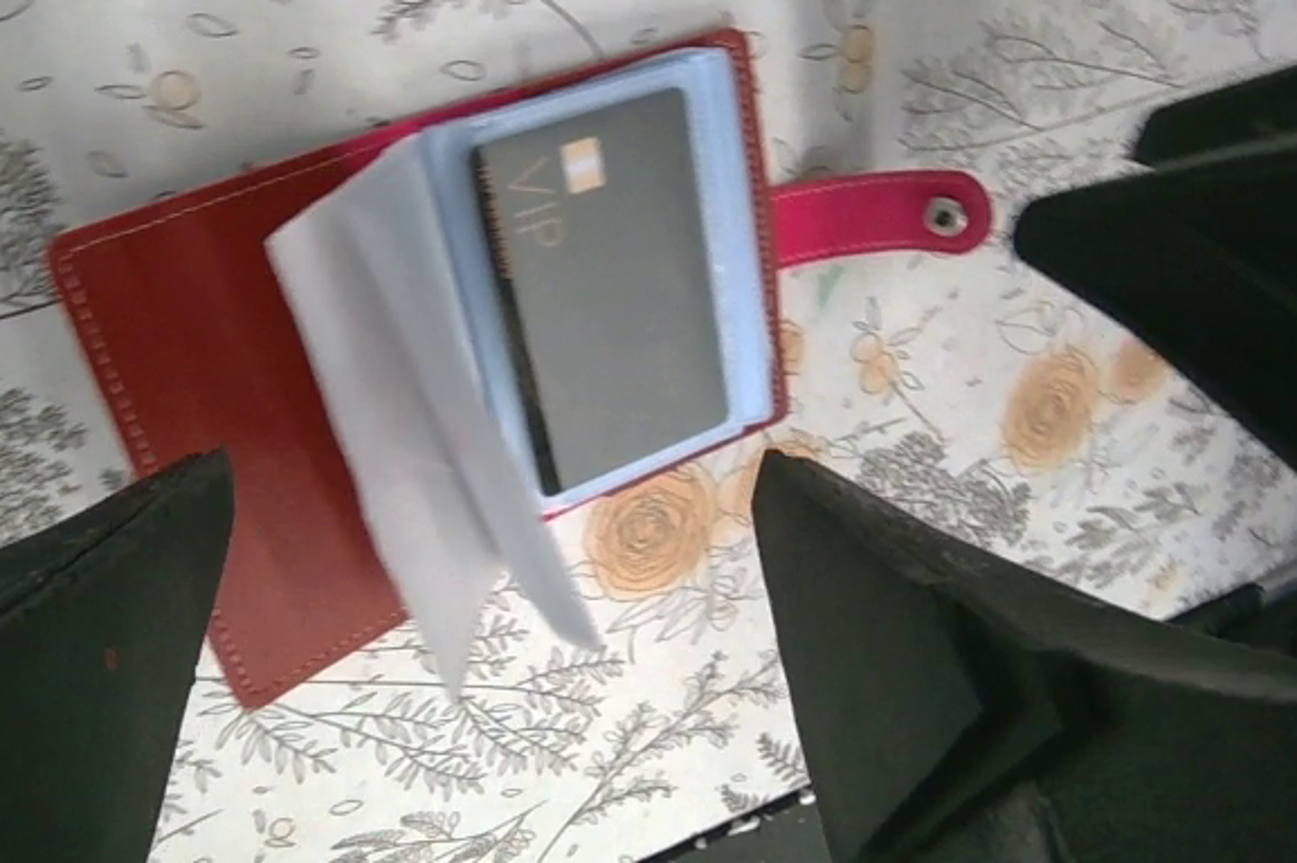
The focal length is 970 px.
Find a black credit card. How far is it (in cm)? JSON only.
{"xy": [583, 183], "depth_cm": 21.1}
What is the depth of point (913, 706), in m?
0.093
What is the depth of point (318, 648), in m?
0.209
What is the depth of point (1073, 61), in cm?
27.0
